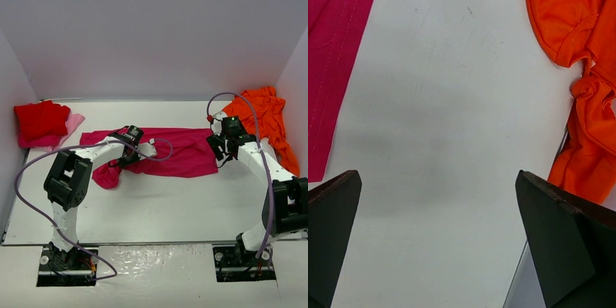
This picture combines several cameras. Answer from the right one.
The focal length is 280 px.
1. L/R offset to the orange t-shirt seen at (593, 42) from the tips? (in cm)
18.2 centimetres to the right
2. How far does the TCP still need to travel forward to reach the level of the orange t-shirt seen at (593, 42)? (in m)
roughly 0.213 metres
